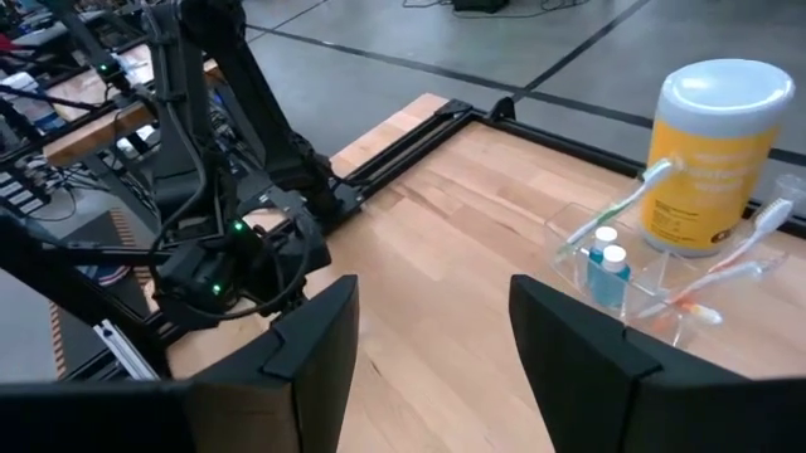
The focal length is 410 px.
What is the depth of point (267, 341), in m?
0.068
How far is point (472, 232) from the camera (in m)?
0.648
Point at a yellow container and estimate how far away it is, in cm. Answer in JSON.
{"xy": [726, 96], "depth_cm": 39.2}
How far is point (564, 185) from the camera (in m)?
0.662
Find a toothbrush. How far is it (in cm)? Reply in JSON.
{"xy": [659, 171], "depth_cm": 43.2}
